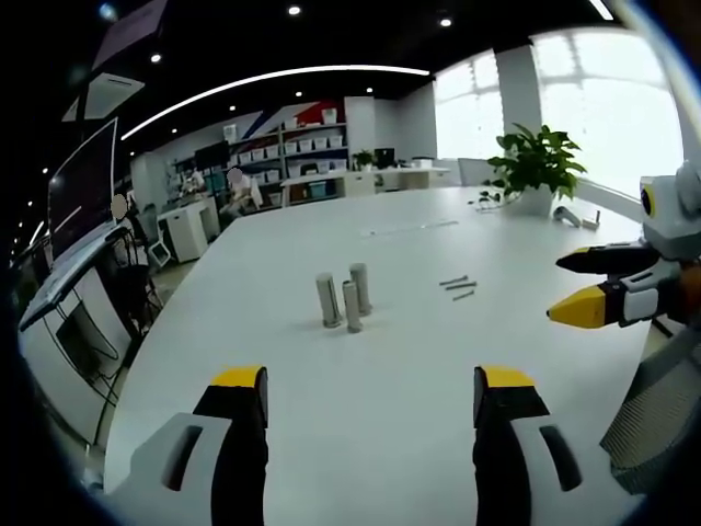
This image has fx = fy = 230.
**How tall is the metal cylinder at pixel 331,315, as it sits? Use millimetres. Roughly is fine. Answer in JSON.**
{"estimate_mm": 64}

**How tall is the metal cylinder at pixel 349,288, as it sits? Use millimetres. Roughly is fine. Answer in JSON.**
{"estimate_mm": 60}

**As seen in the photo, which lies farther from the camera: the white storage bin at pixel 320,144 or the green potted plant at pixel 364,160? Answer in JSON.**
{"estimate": "white storage bin"}

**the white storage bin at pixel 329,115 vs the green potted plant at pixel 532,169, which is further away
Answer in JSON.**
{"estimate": "white storage bin"}

